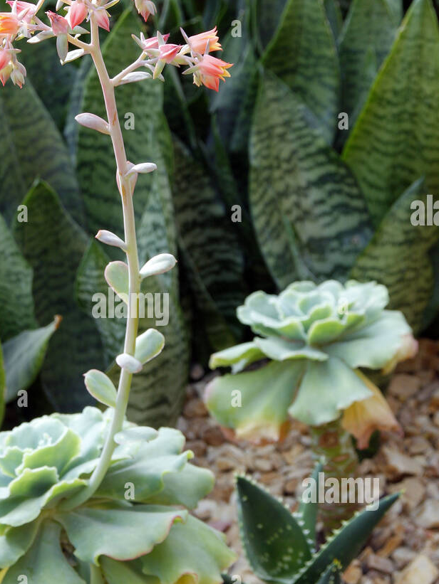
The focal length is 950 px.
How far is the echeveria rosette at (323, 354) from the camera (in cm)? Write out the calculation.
Opposite edges: (211, 356), (412, 356)
Physical size ≈ 24.7 cm
Size in the image = 412 − 211 = 201 px
Distance from the camera = focal length × physical size / size in the image = 950 × 24.7 / 201 = 116.7 cm
